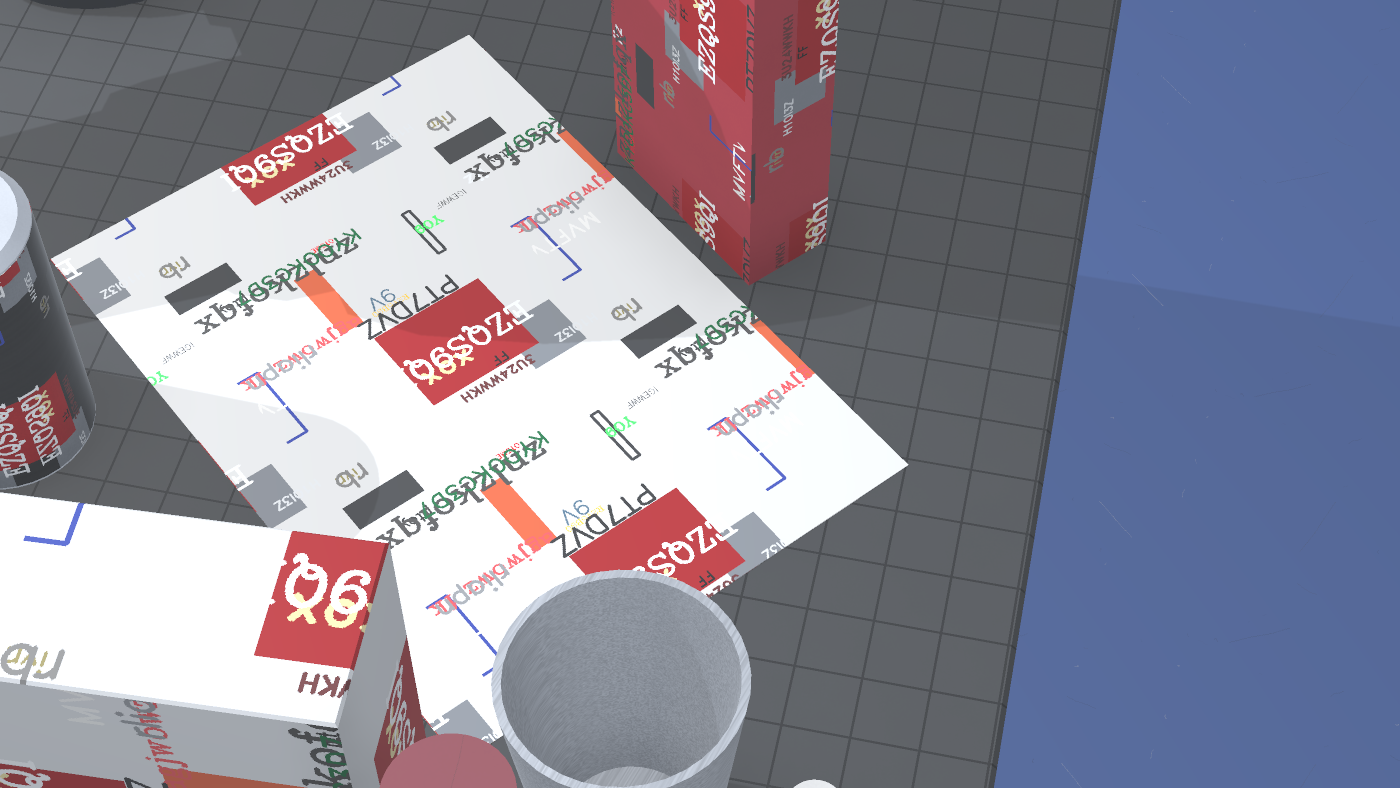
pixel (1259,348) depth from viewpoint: 77.3 in.
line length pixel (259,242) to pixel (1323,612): 41.1 in.
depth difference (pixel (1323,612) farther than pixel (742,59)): 35.7 in.
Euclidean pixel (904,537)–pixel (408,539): 7.4 in.
